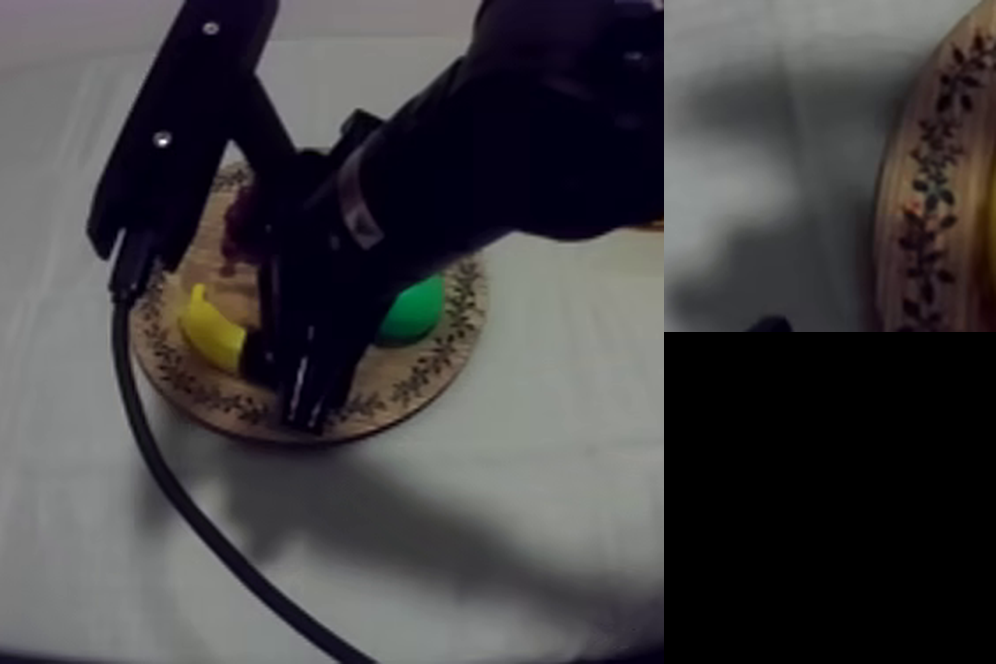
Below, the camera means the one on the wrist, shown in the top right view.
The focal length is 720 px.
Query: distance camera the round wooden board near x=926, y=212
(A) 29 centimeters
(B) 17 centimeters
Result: A
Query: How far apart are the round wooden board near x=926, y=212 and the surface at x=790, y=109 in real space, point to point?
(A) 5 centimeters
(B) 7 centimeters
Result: B
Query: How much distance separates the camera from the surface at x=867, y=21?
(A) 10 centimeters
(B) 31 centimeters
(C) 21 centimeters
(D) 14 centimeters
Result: B
